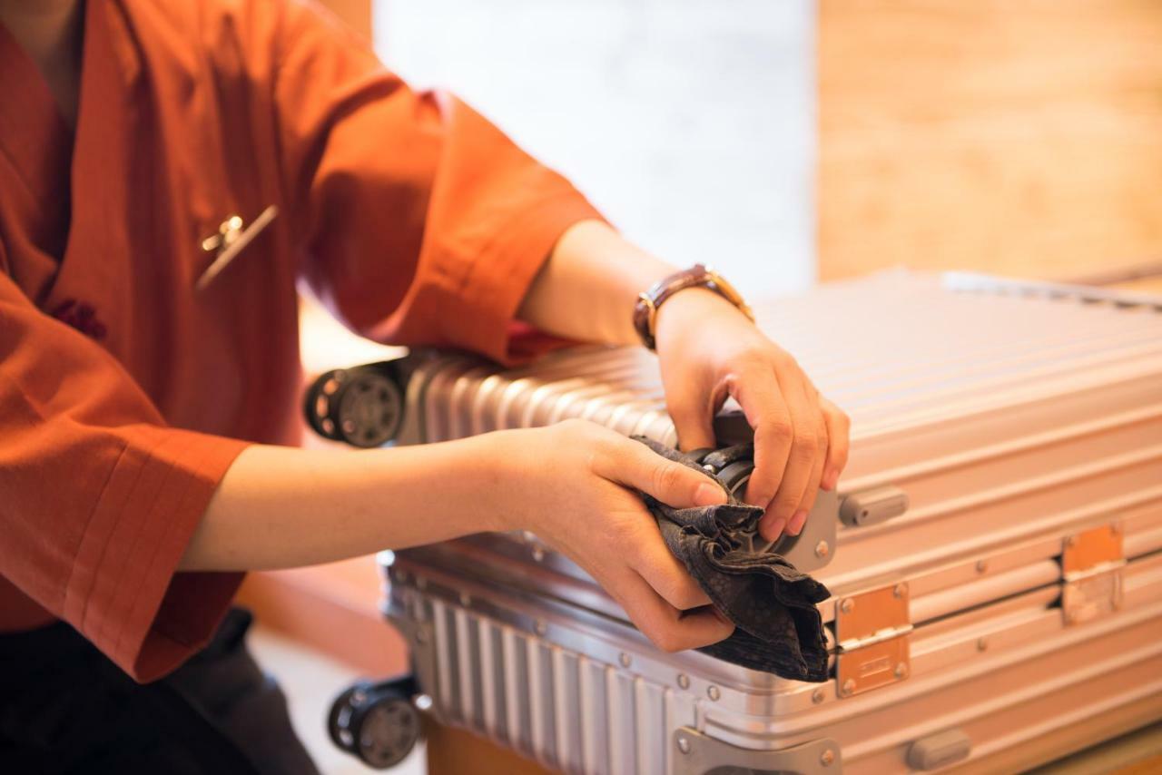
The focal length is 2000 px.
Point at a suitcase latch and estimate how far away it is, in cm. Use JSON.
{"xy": [872, 639], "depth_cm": 121.6}
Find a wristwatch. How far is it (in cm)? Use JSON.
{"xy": [673, 287], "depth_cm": 134.9}
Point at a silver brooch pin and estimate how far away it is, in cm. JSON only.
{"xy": [231, 241], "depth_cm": 148.4}
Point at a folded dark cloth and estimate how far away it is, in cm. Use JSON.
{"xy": [746, 581], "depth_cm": 108.8}
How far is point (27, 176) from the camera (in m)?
1.385
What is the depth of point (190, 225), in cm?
146.6
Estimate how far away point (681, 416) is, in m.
1.234
